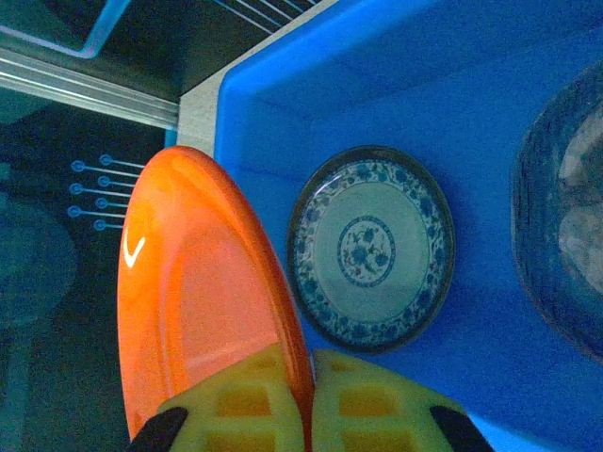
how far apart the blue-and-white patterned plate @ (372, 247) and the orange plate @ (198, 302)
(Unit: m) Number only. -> 0.157
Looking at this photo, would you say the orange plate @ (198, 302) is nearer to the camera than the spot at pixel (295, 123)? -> yes
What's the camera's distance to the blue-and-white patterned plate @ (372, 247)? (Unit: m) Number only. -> 0.274
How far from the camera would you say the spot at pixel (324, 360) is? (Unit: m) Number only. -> 0.081
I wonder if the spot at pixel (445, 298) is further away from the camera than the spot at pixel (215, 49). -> no
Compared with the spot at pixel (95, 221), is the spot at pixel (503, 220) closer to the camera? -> yes
